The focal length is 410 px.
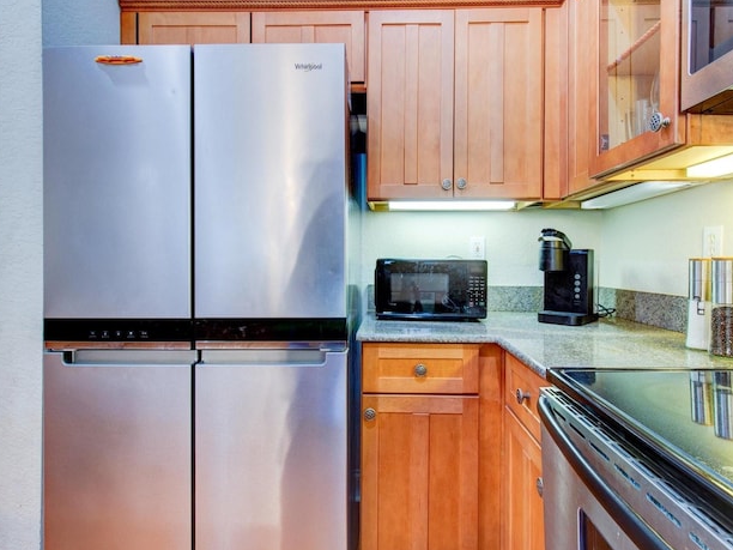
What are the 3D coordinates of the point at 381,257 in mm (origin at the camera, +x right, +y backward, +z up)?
(68, -1881, 83)

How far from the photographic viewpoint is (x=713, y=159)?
1019 millimetres

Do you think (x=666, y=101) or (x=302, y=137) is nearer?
(x=666, y=101)

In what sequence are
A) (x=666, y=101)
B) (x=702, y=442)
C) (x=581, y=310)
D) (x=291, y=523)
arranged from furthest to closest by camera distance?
1. (x=581, y=310)
2. (x=291, y=523)
3. (x=666, y=101)
4. (x=702, y=442)

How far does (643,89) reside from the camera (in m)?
1.02

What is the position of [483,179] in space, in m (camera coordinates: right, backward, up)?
(0.44, -1.55, 0.36)

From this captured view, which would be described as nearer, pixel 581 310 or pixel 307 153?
pixel 307 153

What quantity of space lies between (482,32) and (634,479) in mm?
1534

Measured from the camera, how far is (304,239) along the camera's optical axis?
1209mm

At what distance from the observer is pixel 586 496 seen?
0.64 metres

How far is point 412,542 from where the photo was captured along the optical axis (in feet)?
4.27

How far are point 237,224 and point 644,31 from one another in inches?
46.4

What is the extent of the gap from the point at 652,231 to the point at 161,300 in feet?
5.53

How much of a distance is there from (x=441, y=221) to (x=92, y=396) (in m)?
1.45

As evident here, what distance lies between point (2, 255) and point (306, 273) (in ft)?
3.28

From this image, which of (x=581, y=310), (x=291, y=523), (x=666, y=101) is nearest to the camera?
(x=666, y=101)

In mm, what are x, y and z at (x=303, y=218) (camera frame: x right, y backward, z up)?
(-186, -1208, 167)

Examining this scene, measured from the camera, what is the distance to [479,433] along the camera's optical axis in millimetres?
1308

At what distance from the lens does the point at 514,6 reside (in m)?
1.52

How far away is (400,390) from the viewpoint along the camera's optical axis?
1315 mm

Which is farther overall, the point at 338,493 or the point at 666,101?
the point at 338,493

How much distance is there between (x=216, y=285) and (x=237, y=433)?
44cm

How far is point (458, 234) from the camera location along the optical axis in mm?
1864
